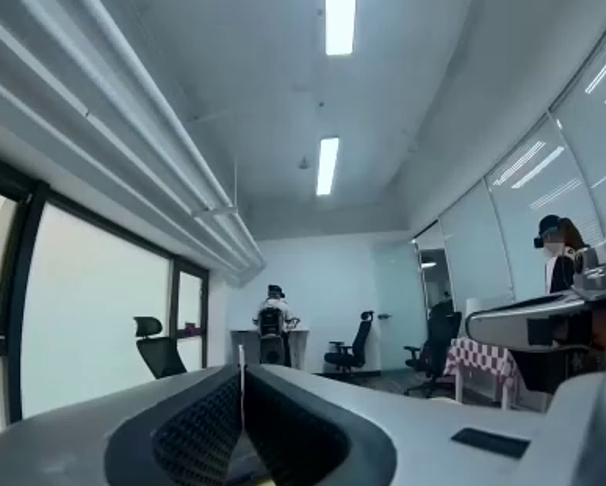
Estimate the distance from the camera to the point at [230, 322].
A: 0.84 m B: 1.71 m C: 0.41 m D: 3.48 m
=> D
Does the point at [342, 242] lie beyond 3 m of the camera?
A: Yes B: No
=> A
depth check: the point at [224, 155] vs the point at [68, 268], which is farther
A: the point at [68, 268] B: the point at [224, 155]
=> B
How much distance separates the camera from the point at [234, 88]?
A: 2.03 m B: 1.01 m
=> A
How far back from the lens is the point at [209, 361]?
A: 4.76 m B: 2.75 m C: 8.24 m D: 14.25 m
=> B
